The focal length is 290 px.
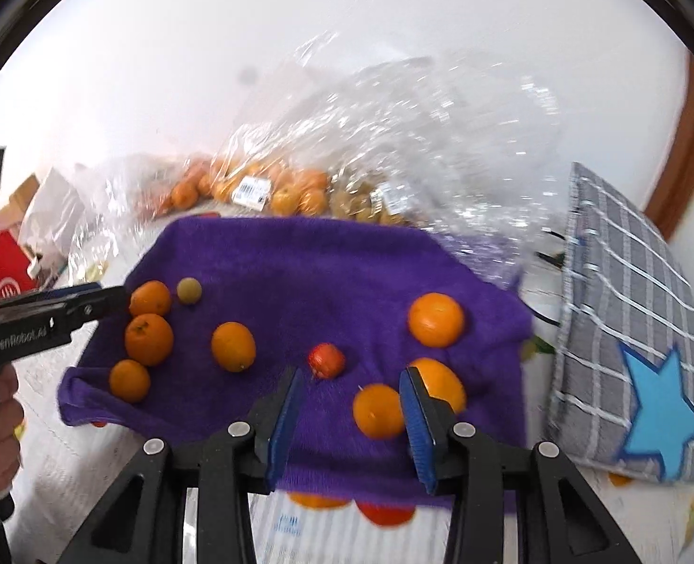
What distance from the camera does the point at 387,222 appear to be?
0.957 feet

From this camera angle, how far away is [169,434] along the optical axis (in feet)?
0.423

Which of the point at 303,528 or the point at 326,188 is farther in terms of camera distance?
the point at 326,188

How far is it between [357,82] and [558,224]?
0.319 meters

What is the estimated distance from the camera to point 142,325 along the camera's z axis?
0.179 metres

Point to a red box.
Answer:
(4,276)

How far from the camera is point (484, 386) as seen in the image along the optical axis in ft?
0.561

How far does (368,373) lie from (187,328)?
15.6cm

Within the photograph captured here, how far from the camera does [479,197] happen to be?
0.755ft

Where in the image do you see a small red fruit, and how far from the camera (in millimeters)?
[327,359], 182 millimeters

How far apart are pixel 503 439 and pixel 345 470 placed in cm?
9.6

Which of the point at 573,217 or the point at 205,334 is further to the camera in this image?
the point at 573,217

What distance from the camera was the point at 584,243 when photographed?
21.1 centimetres

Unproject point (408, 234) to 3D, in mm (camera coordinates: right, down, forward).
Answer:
(54, -42, 250)

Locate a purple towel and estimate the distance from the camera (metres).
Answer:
[298,257], 0.272 metres

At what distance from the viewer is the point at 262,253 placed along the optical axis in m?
0.275

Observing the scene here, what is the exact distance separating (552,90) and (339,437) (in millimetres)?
455

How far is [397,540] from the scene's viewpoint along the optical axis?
116 millimetres

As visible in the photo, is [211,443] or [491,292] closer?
[211,443]

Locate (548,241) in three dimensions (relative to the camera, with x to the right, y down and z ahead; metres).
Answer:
(0.236, -0.051, 0.280)

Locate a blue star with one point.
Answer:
[660,411]

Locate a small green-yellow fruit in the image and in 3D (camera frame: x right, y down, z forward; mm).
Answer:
[189,291], at (-138, 6, 228)
